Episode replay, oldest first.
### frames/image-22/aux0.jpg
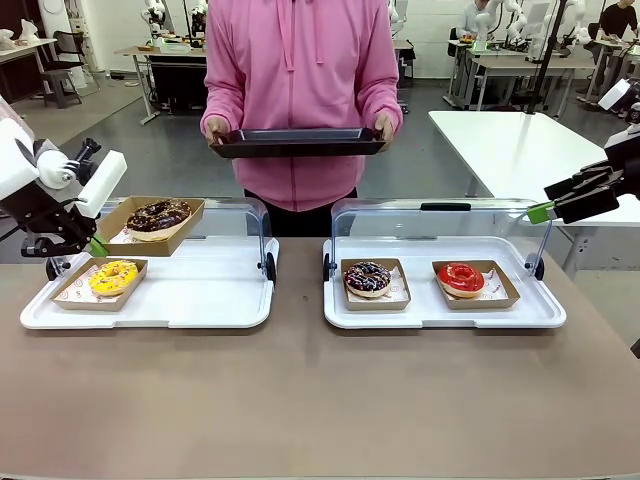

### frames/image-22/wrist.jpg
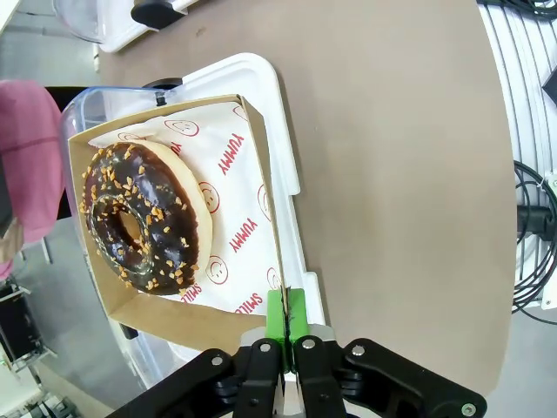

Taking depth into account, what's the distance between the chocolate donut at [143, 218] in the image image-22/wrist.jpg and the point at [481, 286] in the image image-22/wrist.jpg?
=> approx. 0.372 metres
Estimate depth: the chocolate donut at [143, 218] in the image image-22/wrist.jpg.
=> approx. 0.147 metres
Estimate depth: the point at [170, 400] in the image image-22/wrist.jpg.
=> approx. 0.077 metres
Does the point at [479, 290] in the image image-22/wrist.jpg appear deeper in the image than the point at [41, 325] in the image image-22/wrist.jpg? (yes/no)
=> no
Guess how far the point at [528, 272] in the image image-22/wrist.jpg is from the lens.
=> approx. 0.384 metres
